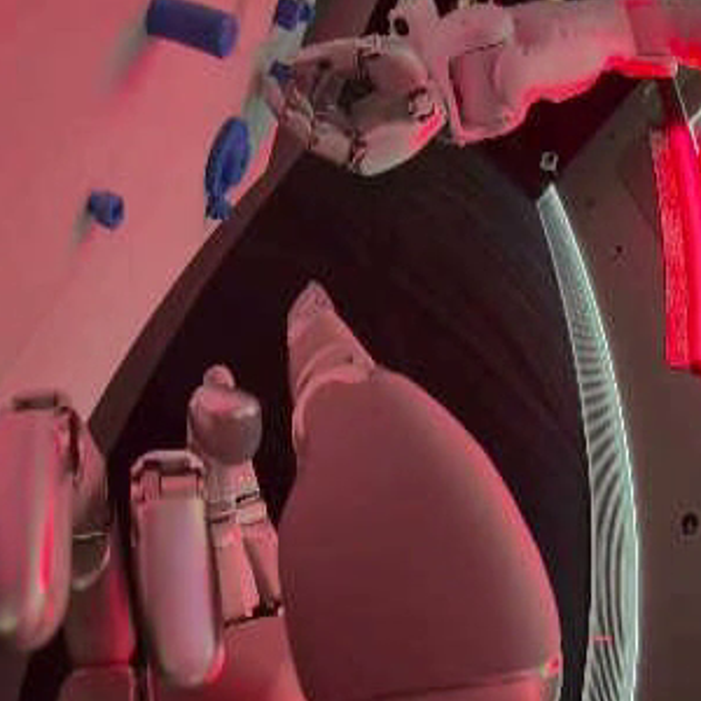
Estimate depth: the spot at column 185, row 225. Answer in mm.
about 253 millimeters
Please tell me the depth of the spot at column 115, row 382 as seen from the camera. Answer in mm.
about 224 millimeters
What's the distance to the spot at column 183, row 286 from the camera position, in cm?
about 31.1 centimeters
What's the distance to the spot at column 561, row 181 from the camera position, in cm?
about 197.5 centimeters
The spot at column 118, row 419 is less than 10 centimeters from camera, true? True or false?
false
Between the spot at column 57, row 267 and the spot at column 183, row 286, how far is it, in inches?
about 8.0 inches
